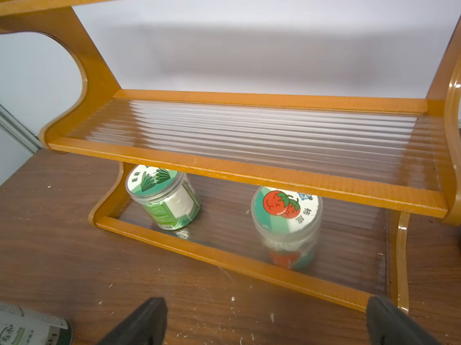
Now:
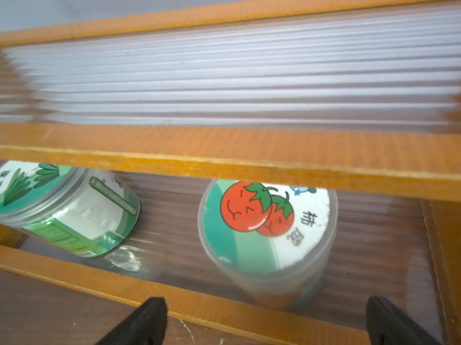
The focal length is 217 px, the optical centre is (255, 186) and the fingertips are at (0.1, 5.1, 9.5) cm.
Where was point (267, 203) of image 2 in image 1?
[287, 202]
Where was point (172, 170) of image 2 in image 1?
[253, 182]
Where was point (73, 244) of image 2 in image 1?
[166, 219]
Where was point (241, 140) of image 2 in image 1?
[281, 173]
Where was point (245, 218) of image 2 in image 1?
[275, 208]
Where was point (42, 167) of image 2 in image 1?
[158, 171]
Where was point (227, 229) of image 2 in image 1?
[266, 213]
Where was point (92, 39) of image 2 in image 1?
[194, 104]
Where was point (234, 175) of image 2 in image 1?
[277, 186]
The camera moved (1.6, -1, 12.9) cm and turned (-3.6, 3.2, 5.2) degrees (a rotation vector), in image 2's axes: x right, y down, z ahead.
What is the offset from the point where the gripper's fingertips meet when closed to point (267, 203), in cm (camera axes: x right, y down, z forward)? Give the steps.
Same point in image 1: (287, 202)
Lens distortion: small
With the camera's turn undone = (287, 202) rotated by (3.6, -3.2, -5.2) degrees = (275, 186)
Parallax in y = 186 - 203 = -17 px
Pixels from centre = 186 - 186 = 0 px
Depth = (focal length × move down - pixels from centre × move ahead) / parallax = (217 × (-1) - 0 × 12.9) / (-17) = (-217 - 0) / (-17) = -217 / (-17) = 12.8 cm
Right of the camera = (x - centre x) × depth / focal length = (267 - 255) × 12.8 / 217 = 0.7 cm
Down from the camera = (y - centre y) × depth / focal length = (203 - 186) × 12.8 / 217 = 1.0 cm
Offset = (right, down, depth) - fingertips = (0.7, 1.0, 12.8) - (0.1, 5.1, 9.5) = (0.6, -4.1, 3.3) cm
Between the fingers? no
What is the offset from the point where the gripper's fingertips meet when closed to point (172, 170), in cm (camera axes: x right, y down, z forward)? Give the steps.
Same point in image 1: (253, 182)
Lens distortion: small
With the camera's turn undone = (253, 182) rotated by (3.6, -3.2, -5.2) degrees = (240, 169)
Parallax in x = 240 - 172 = 68 px
Pixels from centre = 240 - 255 = -15 px
Depth = (focal length × move right - pixels from centre × move ahead) / parallax = (217 × 1.6 - (-15) × 12.9) / 68 = (347.2 - (-193.5)) / 68 = 540.7 / 68 = 8.0 cm
Right of the camera = (x - centre x) × depth / focal length = (172 - 255) × 8.0 / 217 = -3.1 cm
Down from the camera = (y - centre y) × depth / focal length = (170 - 186) × 8.0 / 217 = -0.6 cm
Offset = (right, down, depth) - fingertips = (-3.1, -0.6, 8.0) - (0.1, 5.1, 9.5) = (-3.2, -5.7, -1.5) cm
Between the fingers? no
